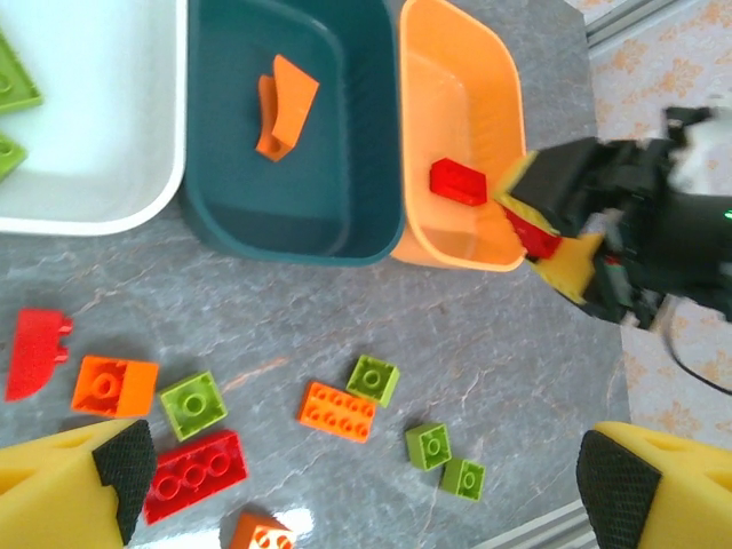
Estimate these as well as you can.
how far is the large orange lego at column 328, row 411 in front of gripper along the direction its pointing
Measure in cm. The large orange lego at column 328, row 411 lies ahead of the gripper tips, along the gripper axis, by 20.0 centimetres.
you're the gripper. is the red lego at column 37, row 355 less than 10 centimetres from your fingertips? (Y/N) N.
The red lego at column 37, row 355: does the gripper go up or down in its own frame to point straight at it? In the end effector's frame, pointing straight at the red lego at column 37, row 355 requires the gripper to move down.
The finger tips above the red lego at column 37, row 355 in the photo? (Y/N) N.
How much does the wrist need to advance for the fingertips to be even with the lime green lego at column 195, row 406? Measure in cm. The approach depth from the fingertips to the lime green lego at column 195, row 406 is about 15.1 centimetres.
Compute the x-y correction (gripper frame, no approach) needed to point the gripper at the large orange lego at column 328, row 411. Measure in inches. The in-plane displacement from the gripper axis to the large orange lego at column 328, row 411 amounts to 1.1 inches to the left and 6.9 inches down.
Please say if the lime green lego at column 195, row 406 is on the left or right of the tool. From the hand's current position, the lime green lego at column 195, row 406 is to the left.
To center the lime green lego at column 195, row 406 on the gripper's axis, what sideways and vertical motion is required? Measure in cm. To line the gripper up with the lime green lego at column 195, row 406 in its own frame, it should move 11.0 centimetres to the left and 12.9 centimetres down.
